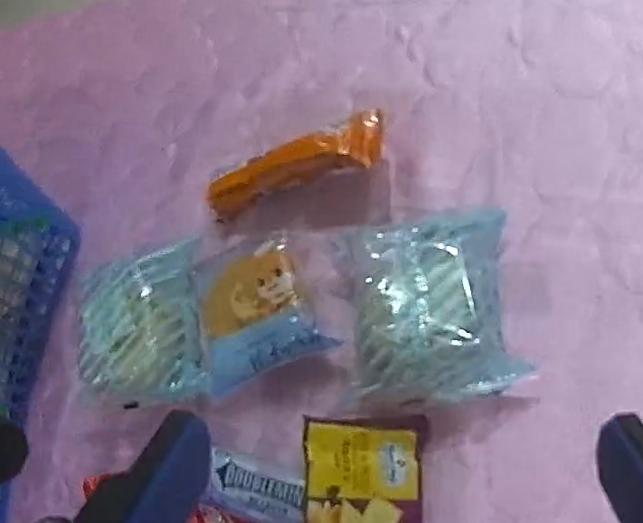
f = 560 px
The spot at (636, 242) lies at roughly 23 cm from the camera.
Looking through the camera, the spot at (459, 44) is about 31 cm away.
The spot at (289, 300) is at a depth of 25 cm.
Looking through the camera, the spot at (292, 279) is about 25 cm away.
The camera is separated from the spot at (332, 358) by 26 cm.
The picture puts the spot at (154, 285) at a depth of 27 cm.
